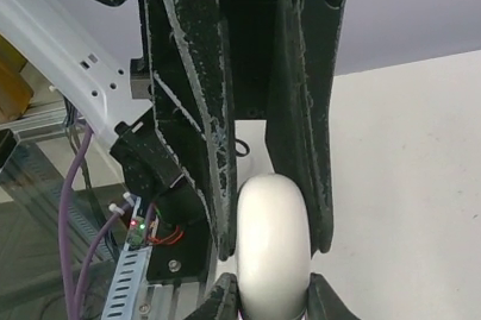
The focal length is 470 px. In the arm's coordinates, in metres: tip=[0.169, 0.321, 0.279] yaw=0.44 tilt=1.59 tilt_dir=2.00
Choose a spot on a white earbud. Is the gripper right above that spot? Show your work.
White earbud: at (273, 249)
Spot straight below the gripper: (274, 282)
Error right in the picture ≈ 0.007 m
Error up in the picture ≈ -0.009 m, after correcting for the viewing angle (in raw pixels, the point is above the landing spot)
Picture right, in the arm's axes = (cos(yaw), sin(yaw)) = (cos(0.44), sin(0.44)) = (0.905, 0.426)
Picture up, in the arm's axes = (-sin(yaw), cos(yaw)) = (-0.426, 0.905)
Move = error right × picture right + error up × picture up = 0.007 × (0.905, 0.426) + (-0.009) × (-0.426, 0.905) = (0.010, -0.005) m
New position = tip + move = (0.169, 0.321) + (0.010, -0.005) = (0.179, 0.316) m
Distance to move = √(0.010² + (-0.005)²) = 0.011 m
Lined up (within 0.02 m)? 0.011 < 0.02, so yes
